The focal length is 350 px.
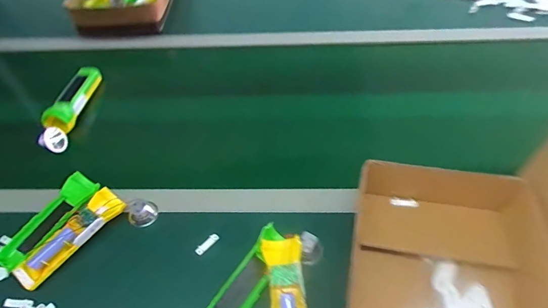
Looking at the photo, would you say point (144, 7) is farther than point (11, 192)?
Yes

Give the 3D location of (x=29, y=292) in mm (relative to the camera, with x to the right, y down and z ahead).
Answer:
(-336, 190, 486)

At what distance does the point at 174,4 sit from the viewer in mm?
1005

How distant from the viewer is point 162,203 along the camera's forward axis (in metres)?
0.587

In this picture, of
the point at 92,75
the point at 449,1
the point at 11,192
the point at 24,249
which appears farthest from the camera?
the point at 449,1

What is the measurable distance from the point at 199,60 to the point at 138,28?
182 millimetres

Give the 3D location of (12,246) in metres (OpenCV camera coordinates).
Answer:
(-0.383, 0.136, 0.519)

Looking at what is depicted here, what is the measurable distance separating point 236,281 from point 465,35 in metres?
0.763

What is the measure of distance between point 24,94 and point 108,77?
19.4 centimetres

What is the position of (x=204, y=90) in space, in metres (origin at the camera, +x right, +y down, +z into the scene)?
(-0.163, -0.151, 0.835)

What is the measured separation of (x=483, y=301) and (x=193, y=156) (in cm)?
70.5

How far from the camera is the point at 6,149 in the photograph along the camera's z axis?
32.26 inches

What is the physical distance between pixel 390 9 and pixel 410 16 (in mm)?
61

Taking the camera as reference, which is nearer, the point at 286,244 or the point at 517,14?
the point at 286,244

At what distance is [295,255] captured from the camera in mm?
476

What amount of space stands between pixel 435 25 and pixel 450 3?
3.22 inches

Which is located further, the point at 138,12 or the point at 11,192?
the point at 138,12

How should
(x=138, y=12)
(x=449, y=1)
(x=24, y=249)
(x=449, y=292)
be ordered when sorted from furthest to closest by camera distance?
(x=449, y=1) → (x=138, y=12) → (x=24, y=249) → (x=449, y=292)

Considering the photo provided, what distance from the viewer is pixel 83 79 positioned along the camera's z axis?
0.750 metres

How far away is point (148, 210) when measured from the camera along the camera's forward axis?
1.814 feet

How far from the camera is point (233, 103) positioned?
860 millimetres

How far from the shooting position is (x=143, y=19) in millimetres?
856

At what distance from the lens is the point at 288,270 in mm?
461
